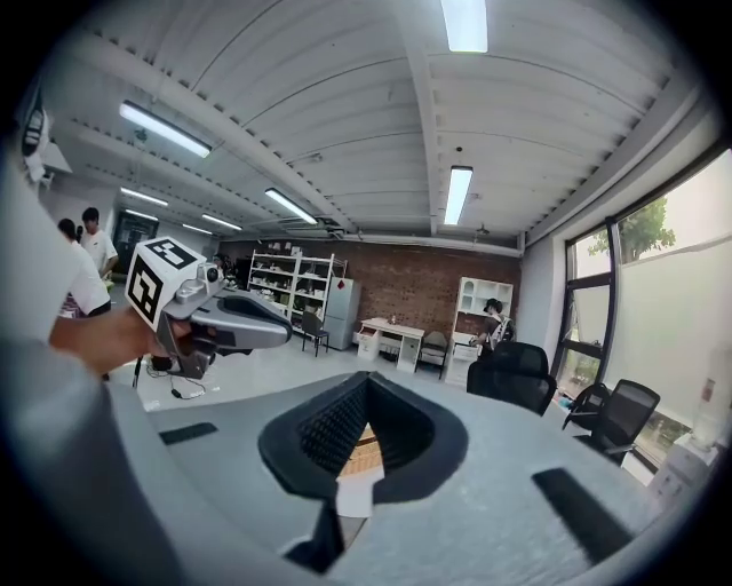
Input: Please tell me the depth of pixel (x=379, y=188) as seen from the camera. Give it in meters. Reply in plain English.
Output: Approximately 2.47 meters.
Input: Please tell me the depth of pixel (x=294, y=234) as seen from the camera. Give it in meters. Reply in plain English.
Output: Approximately 4.75 meters.
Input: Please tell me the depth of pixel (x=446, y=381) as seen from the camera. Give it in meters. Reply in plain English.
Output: Approximately 2.71 meters.
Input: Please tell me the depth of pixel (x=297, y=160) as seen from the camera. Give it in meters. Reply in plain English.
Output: Approximately 1.98 meters.
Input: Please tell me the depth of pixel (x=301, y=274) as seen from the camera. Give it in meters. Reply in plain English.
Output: Approximately 4.60 meters.
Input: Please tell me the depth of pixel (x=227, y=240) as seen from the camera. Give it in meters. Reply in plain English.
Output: Approximately 5.73 meters.
